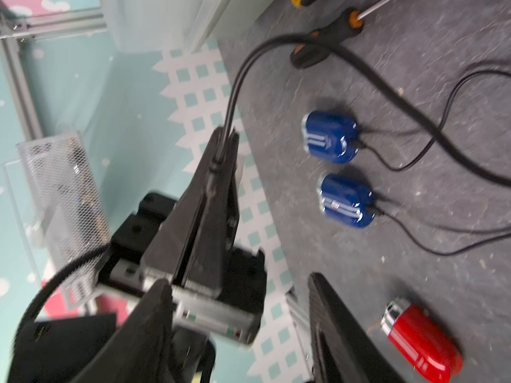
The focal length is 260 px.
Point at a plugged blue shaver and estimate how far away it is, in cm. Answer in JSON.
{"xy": [345, 197], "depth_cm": 29.8}
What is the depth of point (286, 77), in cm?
38.7
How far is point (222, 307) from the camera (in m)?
0.145
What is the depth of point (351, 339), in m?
0.066
